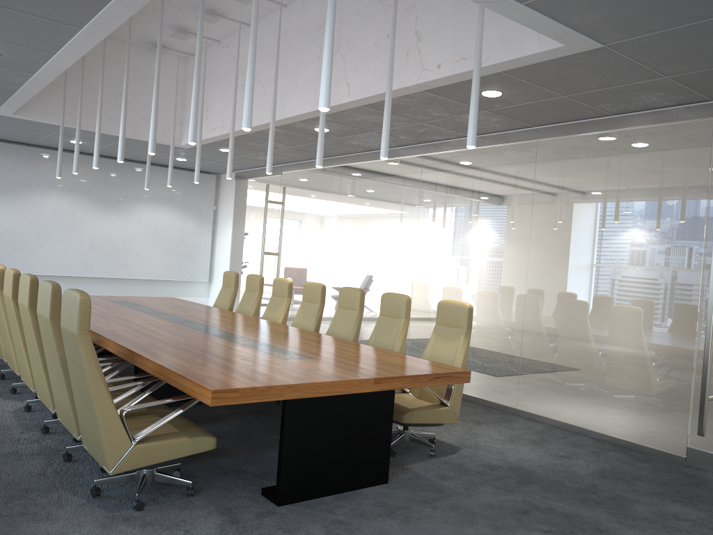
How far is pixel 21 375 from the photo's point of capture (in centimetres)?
614

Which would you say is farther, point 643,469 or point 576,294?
point 576,294

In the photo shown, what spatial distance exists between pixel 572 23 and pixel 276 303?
550 centimetres

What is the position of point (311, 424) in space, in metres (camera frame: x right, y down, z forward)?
(-0.32, 1.11, 4.38)

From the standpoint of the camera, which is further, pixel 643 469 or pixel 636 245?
pixel 636 245

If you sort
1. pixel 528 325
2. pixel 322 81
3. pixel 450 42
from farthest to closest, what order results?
pixel 528 325
pixel 450 42
pixel 322 81

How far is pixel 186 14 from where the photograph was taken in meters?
8.68

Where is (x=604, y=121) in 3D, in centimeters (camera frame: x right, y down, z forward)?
(272, -160, 676)

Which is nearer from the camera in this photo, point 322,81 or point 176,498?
point 322,81

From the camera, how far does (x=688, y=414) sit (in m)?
5.94

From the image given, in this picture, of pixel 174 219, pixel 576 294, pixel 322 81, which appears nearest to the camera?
pixel 322 81

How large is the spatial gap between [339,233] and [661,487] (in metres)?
6.54

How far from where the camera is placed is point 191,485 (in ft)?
14.1

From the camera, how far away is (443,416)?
566cm

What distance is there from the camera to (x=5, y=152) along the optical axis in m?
11.7

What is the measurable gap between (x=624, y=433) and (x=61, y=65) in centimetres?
695

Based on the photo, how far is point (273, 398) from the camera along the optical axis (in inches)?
156

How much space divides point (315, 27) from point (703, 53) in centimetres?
441

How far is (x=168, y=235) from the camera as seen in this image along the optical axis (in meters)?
13.7

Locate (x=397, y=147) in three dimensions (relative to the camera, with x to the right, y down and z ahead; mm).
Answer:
(632, -1832, 9420)

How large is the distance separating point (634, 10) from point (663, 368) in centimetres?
363

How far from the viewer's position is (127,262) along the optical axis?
13.2 meters

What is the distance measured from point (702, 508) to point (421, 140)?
18.7ft
